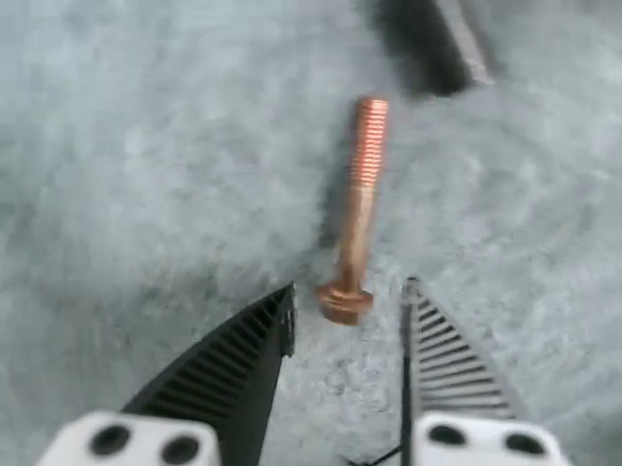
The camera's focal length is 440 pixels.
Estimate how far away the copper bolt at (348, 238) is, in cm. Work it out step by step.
Physical size ≈ 7.8 cm
Edge pixels: (342, 325), (360, 98)
Size in the image = √((360 − 342)² + (325 − 98)²) = 228 px
Depth = focal length × physical size / size in the image = 440 × 7.8 / 228 = 15.1 cm
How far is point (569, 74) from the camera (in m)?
0.138
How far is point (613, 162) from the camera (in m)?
0.149
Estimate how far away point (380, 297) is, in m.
0.175
